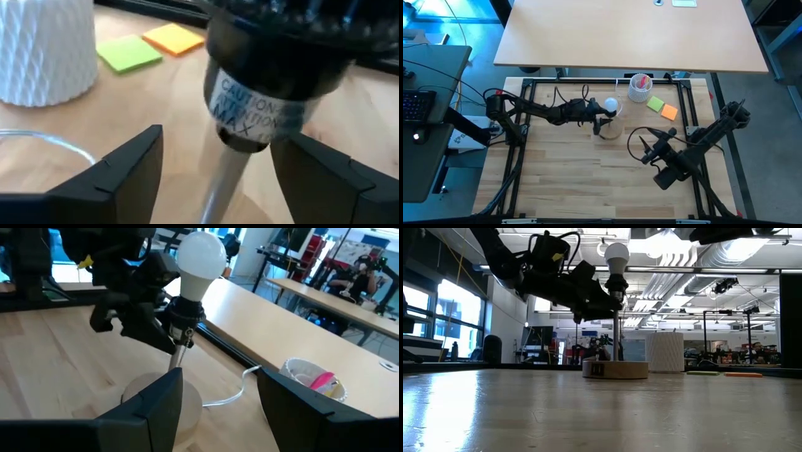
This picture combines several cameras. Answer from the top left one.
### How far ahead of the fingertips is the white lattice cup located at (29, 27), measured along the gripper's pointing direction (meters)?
Around 0.144 meters to go.

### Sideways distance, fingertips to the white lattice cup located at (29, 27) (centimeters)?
It comes to 15.5 centimeters left.

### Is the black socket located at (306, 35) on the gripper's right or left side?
Easy: right.

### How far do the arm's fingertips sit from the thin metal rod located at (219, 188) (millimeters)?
Estimated at 21 millimeters.

